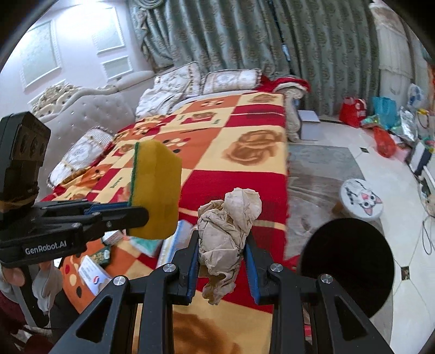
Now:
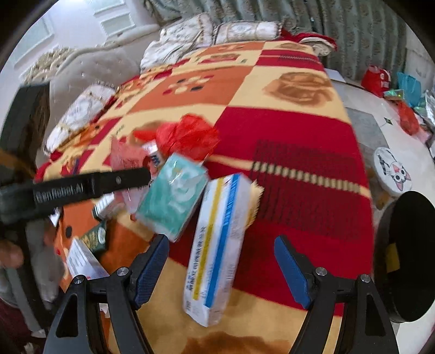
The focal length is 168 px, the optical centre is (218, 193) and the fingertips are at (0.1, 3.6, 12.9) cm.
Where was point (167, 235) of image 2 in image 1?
[149, 254]
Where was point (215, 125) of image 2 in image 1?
[182, 187]
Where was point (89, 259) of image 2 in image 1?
[100, 269]
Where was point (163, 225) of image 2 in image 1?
[146, 249]
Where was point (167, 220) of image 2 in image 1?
[148, 246]
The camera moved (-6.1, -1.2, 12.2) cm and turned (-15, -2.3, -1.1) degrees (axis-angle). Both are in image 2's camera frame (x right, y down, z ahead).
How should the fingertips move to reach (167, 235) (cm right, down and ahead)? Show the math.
In image 1: (149, 254)
Lens distortion: too large to triangulate
Depth by eye: about 15.5 cm
Right of the camera: about -5.0 cm
Down from the camera: about 4.0 cm
Offset = (right, down, depth) - fingertips = (-5.0, 4.0, 15.5) - (0.1, 3.6, 12.9) = (-5.1, 0.4, 2.6) cm
Between the fingers? no
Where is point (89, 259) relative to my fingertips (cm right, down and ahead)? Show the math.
In image 1: (100, 269)
Lens distortion: too large to triangulate
Depth by eye: about 14.3 cm
Right of the camera: about -15.2 cm
Down from the camera: about 7.7 cm
Offset = (right, down, depth) - fingertips = (-15.2, 7.7, 14.3) - (0.1, 3.6, 12.9) = (-15.3, 4.1, 1.4) cm
Between the fingers? no
